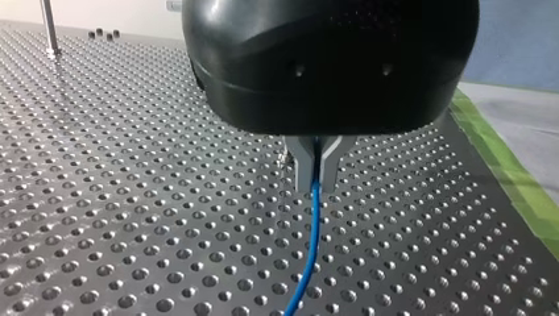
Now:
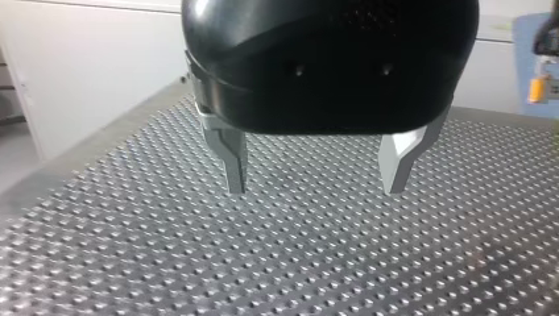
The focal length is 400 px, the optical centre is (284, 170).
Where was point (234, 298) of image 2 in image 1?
out of view
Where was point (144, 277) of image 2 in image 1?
out of view
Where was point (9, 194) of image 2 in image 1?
out of view
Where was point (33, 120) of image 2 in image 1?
out of view
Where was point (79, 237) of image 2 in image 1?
out of view
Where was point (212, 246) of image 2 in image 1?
out of view
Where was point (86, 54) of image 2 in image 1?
out of view
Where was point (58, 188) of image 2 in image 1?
out of view
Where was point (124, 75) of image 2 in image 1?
out of view
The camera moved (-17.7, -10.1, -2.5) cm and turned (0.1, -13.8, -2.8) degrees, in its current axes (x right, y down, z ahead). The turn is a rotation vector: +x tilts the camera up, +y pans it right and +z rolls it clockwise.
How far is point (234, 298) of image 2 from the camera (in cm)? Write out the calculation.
Match in image 1: out of view, so can't triangulate
Depth by eye ~ 34.0 cm
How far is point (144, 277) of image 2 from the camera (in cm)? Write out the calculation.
Match in image 1: out of view, so can't triangulate
Depth by eye ~ 34.7 cm
